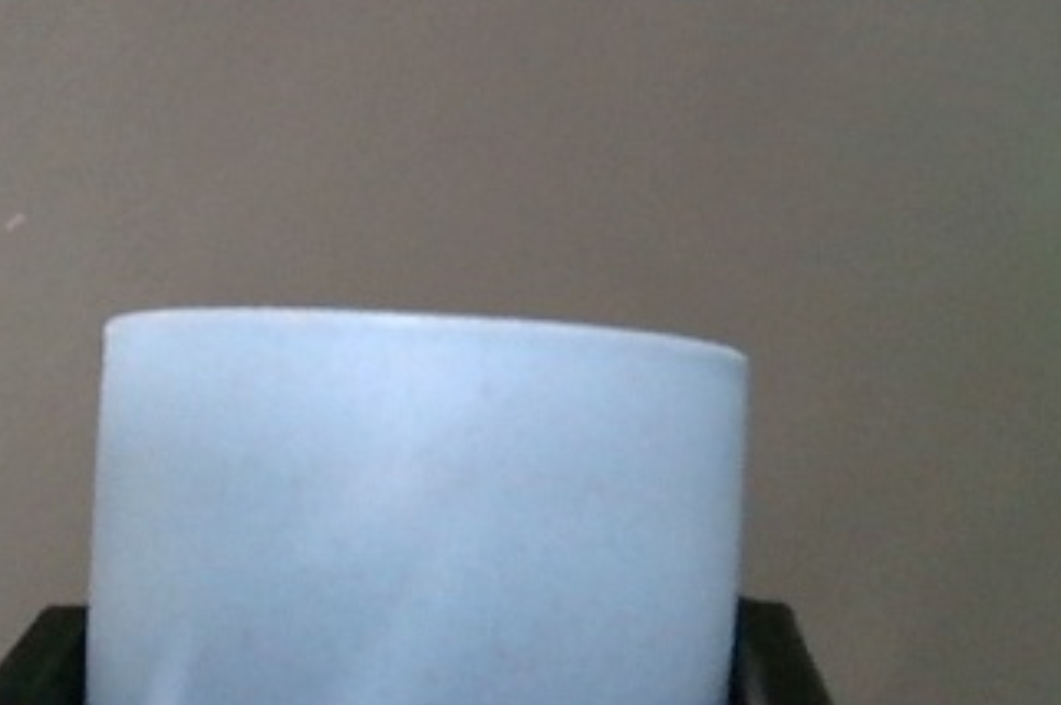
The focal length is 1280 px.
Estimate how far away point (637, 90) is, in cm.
54.9
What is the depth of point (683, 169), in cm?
55.7
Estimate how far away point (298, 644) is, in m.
0.111
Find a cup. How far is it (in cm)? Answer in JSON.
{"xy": [416, 558], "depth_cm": 10.9}
